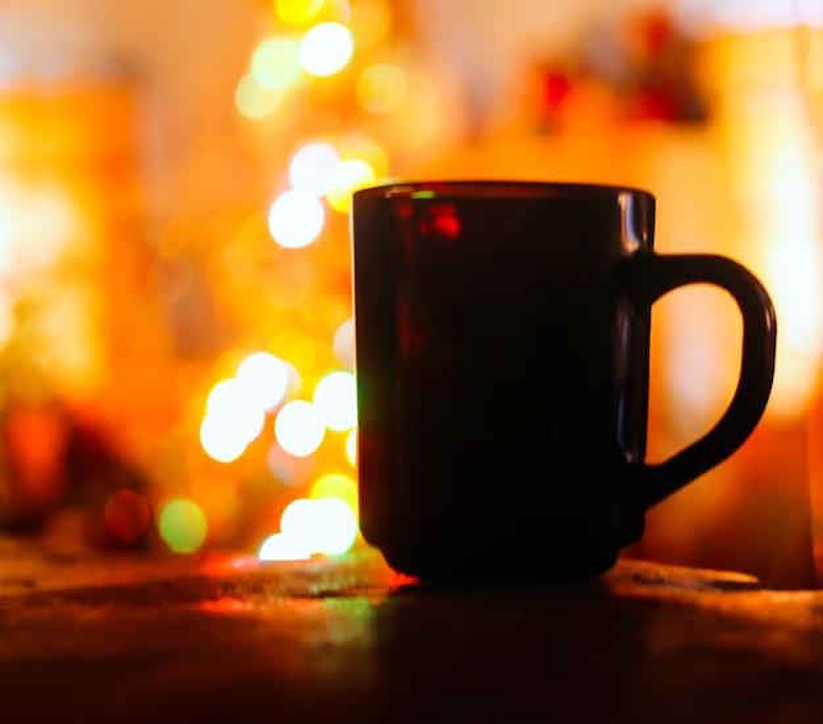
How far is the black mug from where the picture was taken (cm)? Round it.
Roughly 40 cm from the viewpoint.
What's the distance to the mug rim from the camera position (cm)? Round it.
Roughly 40 cm.
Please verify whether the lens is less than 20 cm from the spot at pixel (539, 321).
No
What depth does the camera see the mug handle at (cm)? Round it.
The mug handle sits about 40 cm away.
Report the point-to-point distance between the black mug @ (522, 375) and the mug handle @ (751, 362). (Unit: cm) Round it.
Roughly 6 cm.
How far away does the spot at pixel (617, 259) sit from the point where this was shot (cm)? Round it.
It's about 41 cm away.
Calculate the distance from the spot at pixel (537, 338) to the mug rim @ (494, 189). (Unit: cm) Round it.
They're about 4 cm apart.
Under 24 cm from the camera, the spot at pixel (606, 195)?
No
